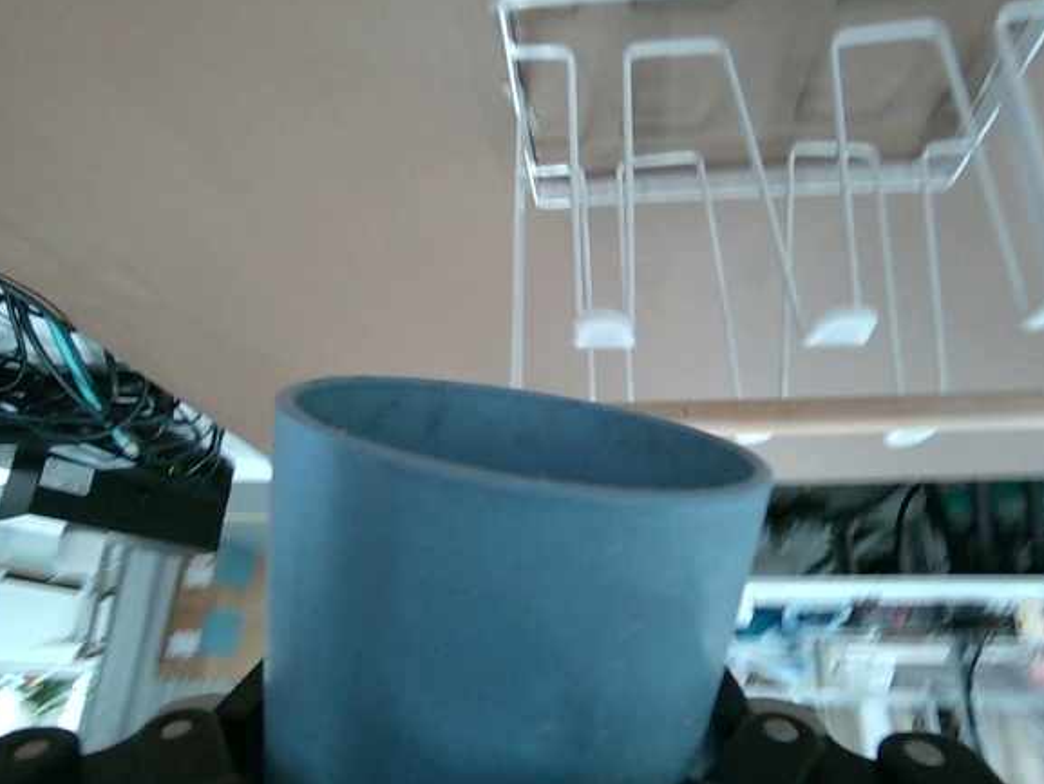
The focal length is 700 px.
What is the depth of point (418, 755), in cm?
9.7
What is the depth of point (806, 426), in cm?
26.1
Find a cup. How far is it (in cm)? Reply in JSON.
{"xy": [502, 596], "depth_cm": 9.3}
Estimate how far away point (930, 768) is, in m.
0.098
